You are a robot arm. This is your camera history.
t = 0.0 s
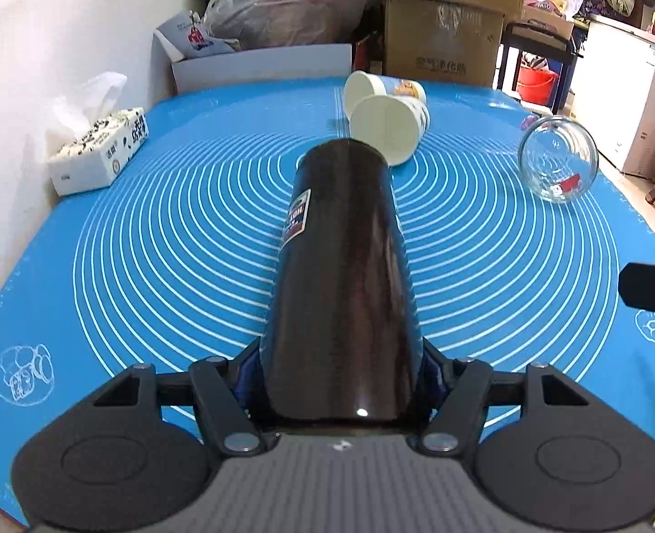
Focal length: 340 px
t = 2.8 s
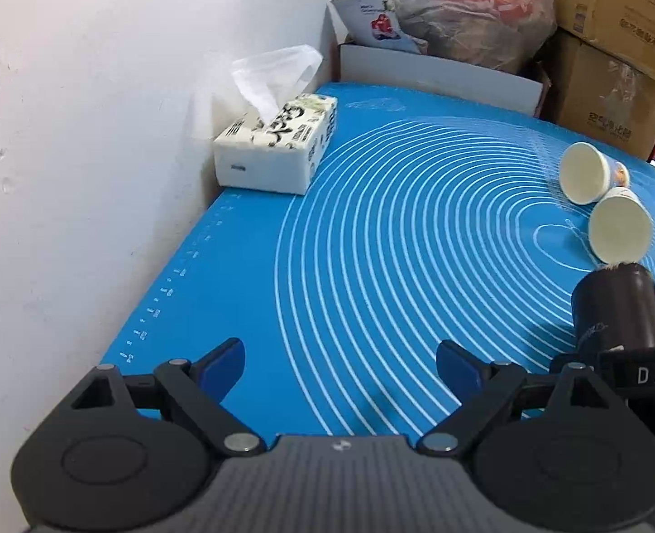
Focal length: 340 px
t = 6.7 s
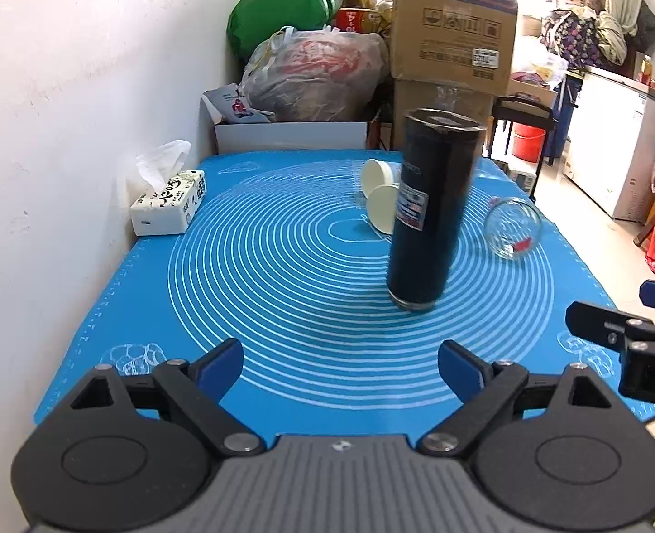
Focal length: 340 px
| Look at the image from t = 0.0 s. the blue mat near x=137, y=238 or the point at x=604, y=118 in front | The blue mat near x=137, y=238. |
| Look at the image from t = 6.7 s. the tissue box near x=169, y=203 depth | 44 cm. |
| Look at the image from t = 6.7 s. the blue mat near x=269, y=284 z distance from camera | 38 cm. |
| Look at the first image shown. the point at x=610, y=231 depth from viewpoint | 24 cm. |
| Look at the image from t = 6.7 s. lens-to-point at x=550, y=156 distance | 202 cm. |
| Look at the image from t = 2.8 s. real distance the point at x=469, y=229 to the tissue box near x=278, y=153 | 18 cm. |
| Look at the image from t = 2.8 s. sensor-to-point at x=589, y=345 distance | 14 cm. |
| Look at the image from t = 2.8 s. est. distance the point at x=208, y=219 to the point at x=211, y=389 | 21 cm. |
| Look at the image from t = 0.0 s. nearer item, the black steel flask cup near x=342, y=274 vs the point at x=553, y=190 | The black steel flask cup near x=342, y=274. |
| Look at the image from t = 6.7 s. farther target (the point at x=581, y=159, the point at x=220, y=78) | The point at x=581, y=159. |
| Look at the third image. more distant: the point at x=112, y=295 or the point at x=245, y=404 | The point at x=112, y=295. |
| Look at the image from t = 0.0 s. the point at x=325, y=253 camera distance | 13 cm. |
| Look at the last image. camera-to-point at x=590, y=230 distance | 136 cm. |
